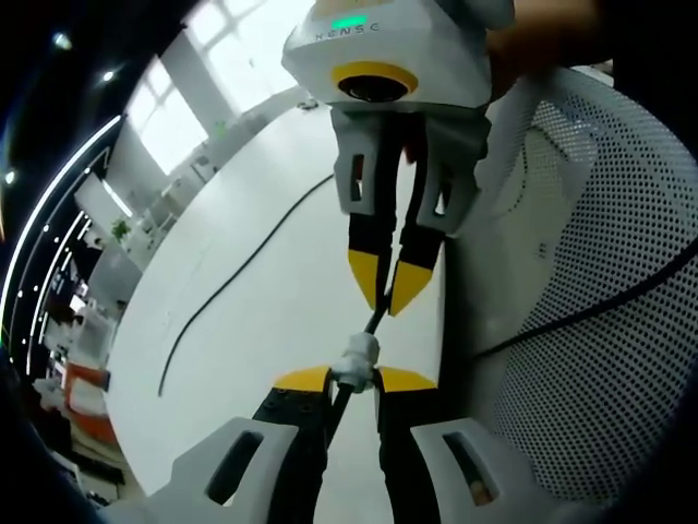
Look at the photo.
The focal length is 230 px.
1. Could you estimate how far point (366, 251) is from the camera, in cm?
about 13.3 centimeters
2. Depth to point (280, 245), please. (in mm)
about 408 millimeters
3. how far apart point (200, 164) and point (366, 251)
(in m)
about 3.323 meters
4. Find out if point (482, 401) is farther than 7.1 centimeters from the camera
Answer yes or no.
yes
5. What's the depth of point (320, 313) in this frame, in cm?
about 28.8 centimeters
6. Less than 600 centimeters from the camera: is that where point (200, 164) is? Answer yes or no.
yes
